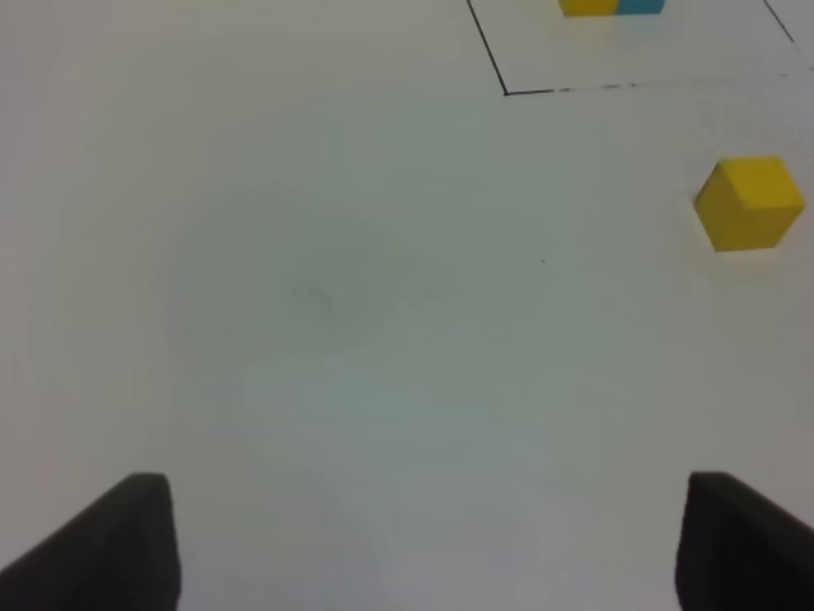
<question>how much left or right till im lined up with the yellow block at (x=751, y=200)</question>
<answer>18.7 cm right</answer>
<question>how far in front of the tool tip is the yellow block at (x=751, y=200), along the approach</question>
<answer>32.2 cm</answer>
